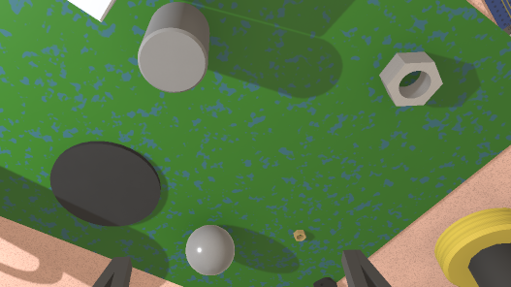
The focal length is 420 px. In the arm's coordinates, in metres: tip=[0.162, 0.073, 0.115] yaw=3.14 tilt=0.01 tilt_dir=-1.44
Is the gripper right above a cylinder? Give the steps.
Cylinder: at (175, 47)
Going straight down, the gripper lands at: (227, 29)
Gap right in the picture ~ -0.029 m
Gap up in the picture ~ 0.009 m (as if seen from straight overhead; perspective puts the point's pixel below the landing spot)
Picture right, in the arm's axes = (cos(yaw), sin(yaw)) = (cos(3.14), sin(3.14)) = (-1.000, 0.002)
Picture up, in the arm's axes = (-sin(yaw), cos(yaw)) = (-0.002, -1.000)
Move = gap right * picture right + gap up * picture up = -0.029 * (-1.000, 0.002) + 0.009 * (-0.002, -1.000) = (0.029, -0.009) m
New position = tip + move = (0.162, 0.073) + (0.029, -0.009) = (0.191, 0.064) m
Distance to move = sqrt(0.029**2 + (-0.009)**2) = 0.030 m
Lined up (within 0.02 m)? 0.030 >= 0.02, so no
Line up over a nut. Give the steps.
Nut: at (415, 89)
Going straight down, the gripper lands at: (227, 29)
Gap right in the picture ~ 0.129 m
Gap up in the picture ~ -0.047 m
Picture right, in the arm's axes = (cos(yaw), sin(yaw)) = (cos(3.14), sin(3.14)) = (-1.000, 0.002)
Picture up, in the arm's axes = (-sin(yaw), cos(yaw)) = (-0.002, -1.000)
Move = gap right * picture right + gap up * picture up = 0.129 * (-1.000, 0.002) + (-0.047) * (-0.002, -1.000) = (-0.129, 0.047) m
New position = tip + move = (0.162, 0.073) + (-0.129, 0.047) = (0.033, 0.120) m
Distance to move = sqrt((-0.129)**2 + 0.047**2) = 0.137 m
Lined up before moving (within 0.02 m)? 0.137 >= 0.02, so no
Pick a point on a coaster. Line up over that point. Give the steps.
Coaster: at (105, 183)
Going straight down, the gripper lands at: (227, 29)
Gap right in the picture ~ -0.106 m
Gap up in the picture ~ -0.125 m
Picture right, in the arm's axes = (cos(yaw), sin(yaw)) = (cos(3.14), sin(3.14)) = (-1.000, 0.002)
Picture up, in the arm's axes = (-sin(yaw), cos(yaw)) = (-0.002, -1.000)
Move = gap right * picture right + gap up * picture up = -0.106 * (-1.000, 0.002) + (-0.125) * (-0.002, -1.000) = (0.106, 0.125) m
New position = tip + move = (0.162, 0.073) + (0.106, 0.125) = (0.268, 0.198) m
Distance to move = sqrt(0.106**2 + 0.125**2) = 0.164 m
Lined up before moving (within 0.02 m)? 0.164 >= 0.02, so no
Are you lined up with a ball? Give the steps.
Ball: at (209, 250)
Going straight down, the gripper lands at: (227, 29)
Gap right in the picture ~ -0.022 m
Gap up in the picture ~ -0.174 m
Picture right, in the arm's axes = (cos(yaw), sin(yaw)) = (cos(3.14), sin(3.14)) = (-1.000, 0.002)
Picture up, in the arm's axes = (-sin(yaw), cos(yaw)) = (-0.002, -1.000)
Move = gap right * picture right + gap up * picture up = -0.022 * (-1.000, 0.002) + (-0.174) * (-0.002, -1.000) = (0.022, 0.174) m
New position = tip + move = (0.162, 0.073) + (0.022, 0.174) = (0.184, 0.247) m
Distance to move = sqrt(0.022**2 + 0.174**2) = 0.175 m
Lined up (within 0.02 m)? 0.175 >= 0.02, so no
